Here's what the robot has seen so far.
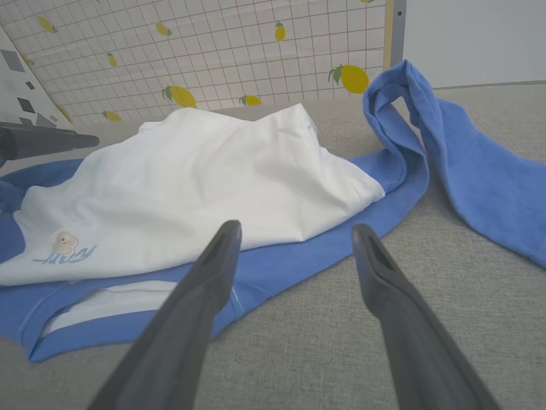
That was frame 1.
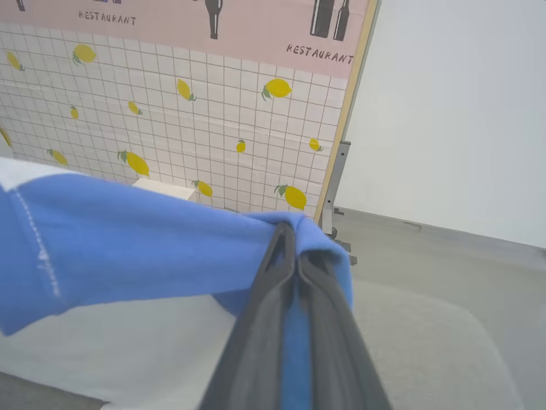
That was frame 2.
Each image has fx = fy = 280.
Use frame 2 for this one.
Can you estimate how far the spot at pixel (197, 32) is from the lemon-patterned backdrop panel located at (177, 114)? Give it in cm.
24.9 cm
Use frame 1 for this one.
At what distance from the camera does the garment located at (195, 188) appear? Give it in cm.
25.5 cm
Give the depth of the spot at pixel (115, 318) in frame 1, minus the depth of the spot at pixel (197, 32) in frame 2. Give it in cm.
-53.9 cm
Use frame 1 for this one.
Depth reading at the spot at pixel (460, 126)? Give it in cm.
23.8 cm
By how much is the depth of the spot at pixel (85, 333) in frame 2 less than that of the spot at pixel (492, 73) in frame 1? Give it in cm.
51.3 cm
